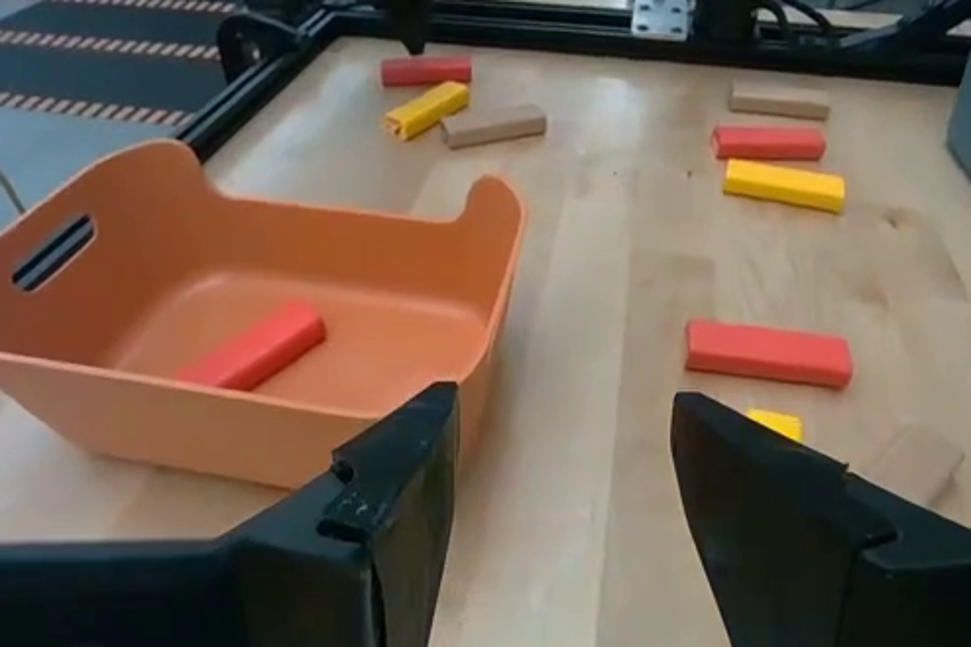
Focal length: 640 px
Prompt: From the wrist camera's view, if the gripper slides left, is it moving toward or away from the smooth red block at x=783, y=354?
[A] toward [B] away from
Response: [B]

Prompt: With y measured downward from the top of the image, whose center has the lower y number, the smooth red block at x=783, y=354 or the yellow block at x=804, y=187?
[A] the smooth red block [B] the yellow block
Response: [B]

